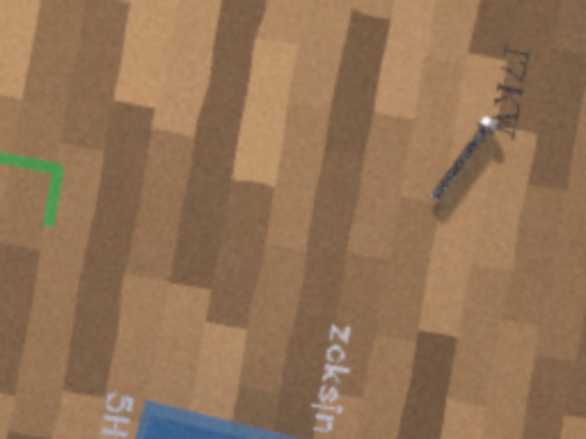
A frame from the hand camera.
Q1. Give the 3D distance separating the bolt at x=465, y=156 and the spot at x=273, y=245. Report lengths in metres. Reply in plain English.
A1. The distance from the bolt at x=465, y=156 to the spot at x=273, y=245 is 0.058m.

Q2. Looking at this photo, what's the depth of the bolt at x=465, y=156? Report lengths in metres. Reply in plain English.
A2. From the viewpoint of this photo, the bolt at x=465, y=156 is 0.262m away.

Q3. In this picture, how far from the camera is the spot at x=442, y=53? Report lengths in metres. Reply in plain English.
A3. The distance between the lens and the spot at x=442, y=53 is 0.265m.

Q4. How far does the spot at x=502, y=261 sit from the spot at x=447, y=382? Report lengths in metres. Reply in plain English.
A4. From the spot at x=447, y=382 to the spot at x=502, y=261 it is 0.037m.

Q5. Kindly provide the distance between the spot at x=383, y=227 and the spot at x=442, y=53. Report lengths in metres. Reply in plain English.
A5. The 3D distance between the spot at x=383, y=227 and the spot at x=442, y=53 comes to 0.051m.

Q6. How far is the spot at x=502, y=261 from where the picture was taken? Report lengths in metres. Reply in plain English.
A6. The spot at x=502, y=261 lies at roughly 0.268m from the camera.

